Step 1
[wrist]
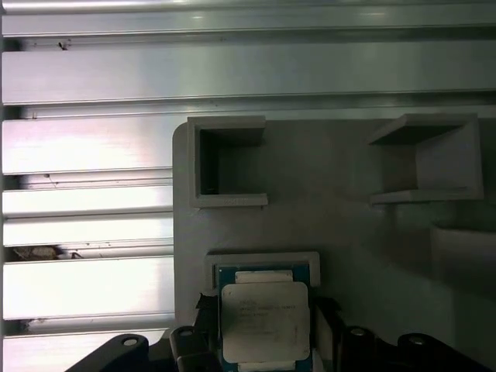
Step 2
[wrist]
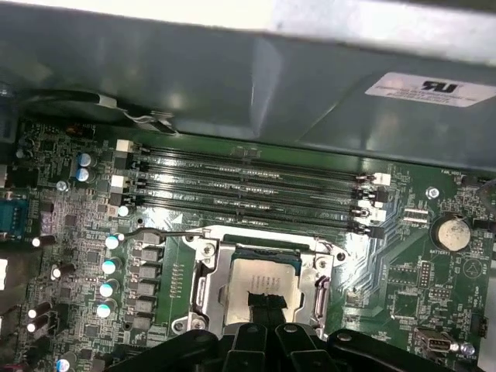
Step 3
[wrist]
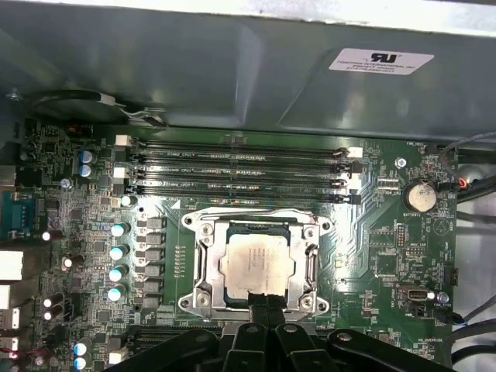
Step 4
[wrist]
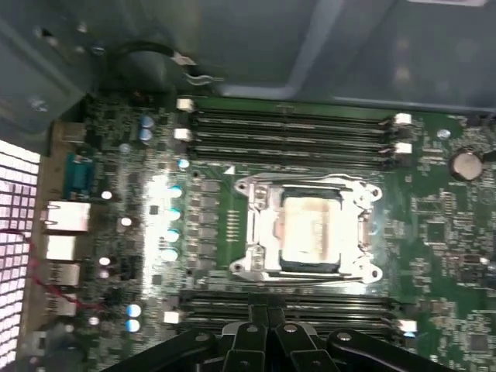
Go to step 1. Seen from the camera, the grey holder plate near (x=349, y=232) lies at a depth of 166 mm.
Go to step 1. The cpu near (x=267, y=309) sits 148 mm from the camera.
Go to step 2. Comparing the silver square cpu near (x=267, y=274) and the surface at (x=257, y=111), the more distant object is the silver square cpu near (x=267, y=274).
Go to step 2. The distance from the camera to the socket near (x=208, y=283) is 186 mm.
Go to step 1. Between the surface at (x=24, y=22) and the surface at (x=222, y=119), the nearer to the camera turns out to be the surface at (x=222, y=119).
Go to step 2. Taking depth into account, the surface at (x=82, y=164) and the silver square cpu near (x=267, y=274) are 129 mm apart.
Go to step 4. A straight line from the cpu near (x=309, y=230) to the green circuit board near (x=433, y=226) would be 94 mm long.
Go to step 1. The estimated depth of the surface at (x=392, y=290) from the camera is 166 mm.
